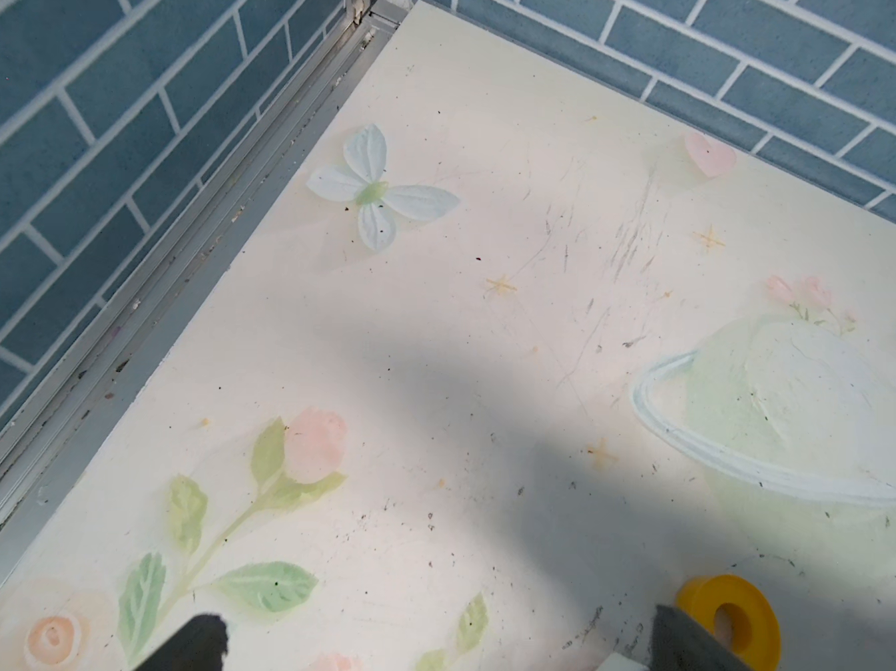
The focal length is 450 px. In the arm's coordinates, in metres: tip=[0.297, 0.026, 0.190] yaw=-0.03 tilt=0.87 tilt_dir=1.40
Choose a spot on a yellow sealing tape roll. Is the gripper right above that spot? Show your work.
Yellow sealing tape roll: at (726, 592)
Spot straight below the gripper: (383, 579)
Offset right in the picture ≈ 0.207 m
Offset up in the picture ≈ -0.007 m
Picture right, in the arm's axes = (cos(yaw), sin(yaw)) = (cos(-0.03), sin(-0.03)) = (1.000, -0.030)
Picture up, in the arm's axes = (-sin(yaw), cos(yaw)) = (0.030, 1.000)
Move = offset right * picture right + offset up * picture up = 0.207 * (1.000, -0.030) + (-0.007) * (0.030, 1.000) = (0.207, -0.013) m
New position = tip + move = (0.297, 0.026) + (0.207, -0.013) = (0.504, 0.013) m
Distance to move = sqrt(0.207^2 + (-0.013)^2) = 0.207 m
Lined up (within 0.02 m)? 0.207 >= 0.02, so no
